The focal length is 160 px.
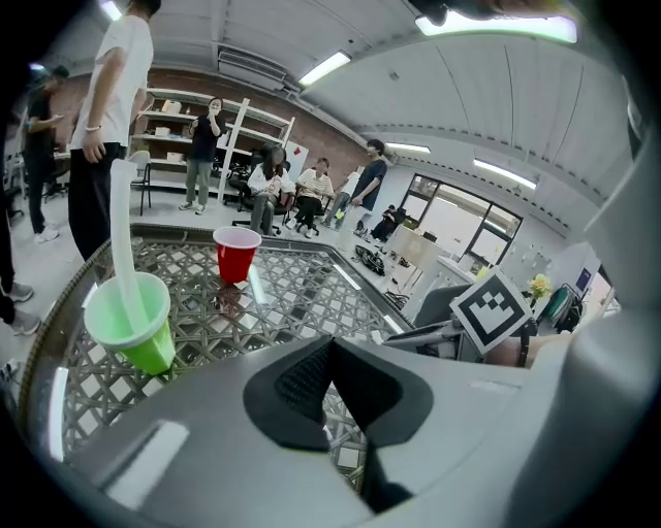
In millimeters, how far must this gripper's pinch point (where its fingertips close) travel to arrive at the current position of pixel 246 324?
159

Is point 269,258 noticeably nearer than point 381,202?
Yes

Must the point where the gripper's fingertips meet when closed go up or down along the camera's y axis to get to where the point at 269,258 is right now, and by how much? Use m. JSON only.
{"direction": "up", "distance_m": 0.059}

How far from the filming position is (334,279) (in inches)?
15.45

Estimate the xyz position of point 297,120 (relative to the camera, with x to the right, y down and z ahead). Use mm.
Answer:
(-735, -3387, 2955)

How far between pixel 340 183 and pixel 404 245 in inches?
128.32

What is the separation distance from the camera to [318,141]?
11.545ft

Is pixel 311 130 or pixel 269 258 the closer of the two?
pixel 269 258

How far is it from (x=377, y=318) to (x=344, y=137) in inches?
198.84

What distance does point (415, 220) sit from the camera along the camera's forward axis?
4.620m

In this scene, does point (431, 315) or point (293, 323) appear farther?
point (431, 315)

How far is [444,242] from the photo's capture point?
396.6cm

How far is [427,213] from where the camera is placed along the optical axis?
435.6cm

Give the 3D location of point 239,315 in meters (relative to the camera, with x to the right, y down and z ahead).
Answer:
(-0.133, 0.081, 0.206)

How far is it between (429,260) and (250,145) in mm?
4037

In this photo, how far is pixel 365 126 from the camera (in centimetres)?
339.2

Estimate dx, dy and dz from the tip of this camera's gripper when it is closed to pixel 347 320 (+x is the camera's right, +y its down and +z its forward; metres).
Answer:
(0.028, 0.061, 0.175)

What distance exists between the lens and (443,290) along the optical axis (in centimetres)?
48.0

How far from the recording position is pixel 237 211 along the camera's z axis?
2.361 meters

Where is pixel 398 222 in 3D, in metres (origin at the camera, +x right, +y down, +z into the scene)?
(2.132, -1.183, 4.481)

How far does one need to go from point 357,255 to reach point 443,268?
185.4 cm

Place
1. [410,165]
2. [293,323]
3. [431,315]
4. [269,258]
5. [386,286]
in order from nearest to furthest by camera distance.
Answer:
1. [293,323]
2. [269,258]
3. [431,315]
4. [386,286]
5. [410,165]

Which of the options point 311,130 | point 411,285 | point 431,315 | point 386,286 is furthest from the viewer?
point 311,130

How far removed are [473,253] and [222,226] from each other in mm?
5616

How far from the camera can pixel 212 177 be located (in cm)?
263.2

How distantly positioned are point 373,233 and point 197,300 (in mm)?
4701

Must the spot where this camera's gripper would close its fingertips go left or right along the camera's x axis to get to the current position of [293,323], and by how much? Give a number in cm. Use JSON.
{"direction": "left", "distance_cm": 6.3}
